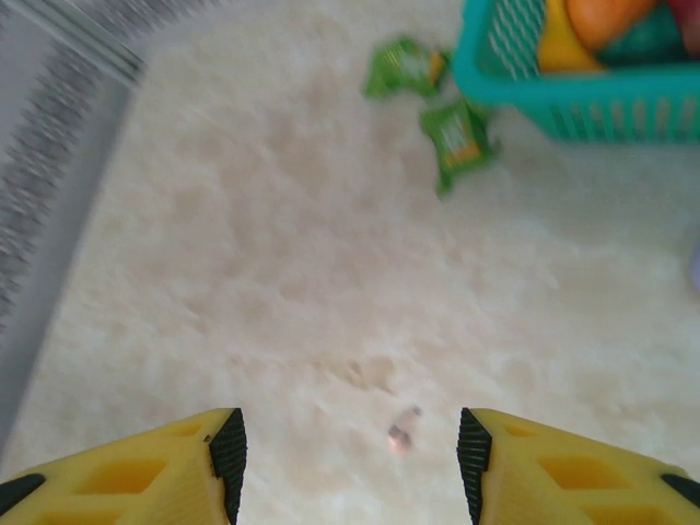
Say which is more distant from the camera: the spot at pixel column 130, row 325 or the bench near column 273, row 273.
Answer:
spot at pixel column 130, row 325
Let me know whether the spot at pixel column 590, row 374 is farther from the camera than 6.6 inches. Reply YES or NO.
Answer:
YES.
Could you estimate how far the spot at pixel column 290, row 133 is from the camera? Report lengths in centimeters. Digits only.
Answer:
46.4
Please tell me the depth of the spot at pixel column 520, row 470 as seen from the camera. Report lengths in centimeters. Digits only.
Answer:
6.4
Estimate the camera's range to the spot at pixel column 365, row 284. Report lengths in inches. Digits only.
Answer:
14.1
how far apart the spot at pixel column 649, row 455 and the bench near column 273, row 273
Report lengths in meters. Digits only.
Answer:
0.314
